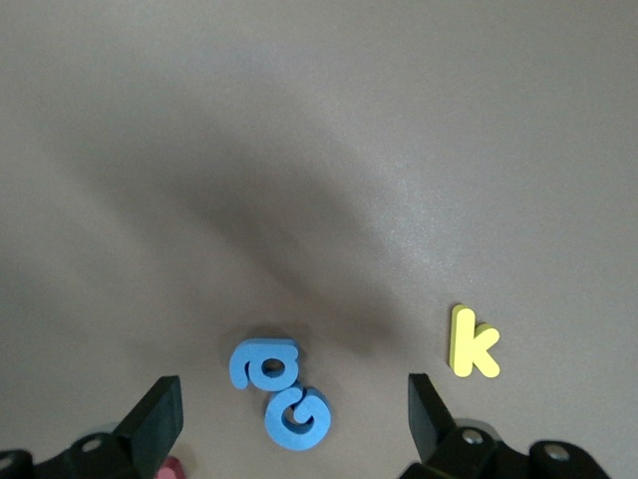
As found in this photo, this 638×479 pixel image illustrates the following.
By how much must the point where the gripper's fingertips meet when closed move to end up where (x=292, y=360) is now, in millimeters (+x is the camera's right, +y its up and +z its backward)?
(-3, 3, -18)

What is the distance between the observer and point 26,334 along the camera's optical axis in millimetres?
189

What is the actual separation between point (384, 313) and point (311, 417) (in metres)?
0.06

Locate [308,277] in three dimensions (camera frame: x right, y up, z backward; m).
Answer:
(-0.006, -0.017, -0.184)

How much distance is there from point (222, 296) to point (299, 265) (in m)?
0.04

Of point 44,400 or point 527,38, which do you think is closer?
point 527,38

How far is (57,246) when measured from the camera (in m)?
0.18

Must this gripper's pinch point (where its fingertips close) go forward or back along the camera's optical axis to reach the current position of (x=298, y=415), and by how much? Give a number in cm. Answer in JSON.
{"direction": "forward", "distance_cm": 2.3}

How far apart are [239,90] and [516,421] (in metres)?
0.21

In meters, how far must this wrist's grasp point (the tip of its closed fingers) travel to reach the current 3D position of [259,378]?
0.03

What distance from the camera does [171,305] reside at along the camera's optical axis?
18.7cm

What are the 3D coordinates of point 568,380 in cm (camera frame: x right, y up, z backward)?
(12.2, -6.8, -18.8)

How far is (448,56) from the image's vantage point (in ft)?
0.56

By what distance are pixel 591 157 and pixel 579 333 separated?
3.30 inches

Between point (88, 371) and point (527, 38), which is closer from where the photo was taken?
point (527, 38)

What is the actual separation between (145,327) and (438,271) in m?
0.14

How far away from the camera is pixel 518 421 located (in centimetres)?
19.0

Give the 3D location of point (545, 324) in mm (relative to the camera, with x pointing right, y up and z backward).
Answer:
(108, -40, -185)

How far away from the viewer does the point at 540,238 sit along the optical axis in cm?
18.0

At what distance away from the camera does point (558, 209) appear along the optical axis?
0.586ft

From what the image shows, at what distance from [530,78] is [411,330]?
0.13 metres

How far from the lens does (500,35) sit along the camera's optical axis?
0.17 m

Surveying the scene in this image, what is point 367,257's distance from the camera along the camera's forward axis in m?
0.18

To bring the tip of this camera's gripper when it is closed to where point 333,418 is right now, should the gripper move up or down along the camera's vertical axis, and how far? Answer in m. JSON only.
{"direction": "down", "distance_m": 0.029}
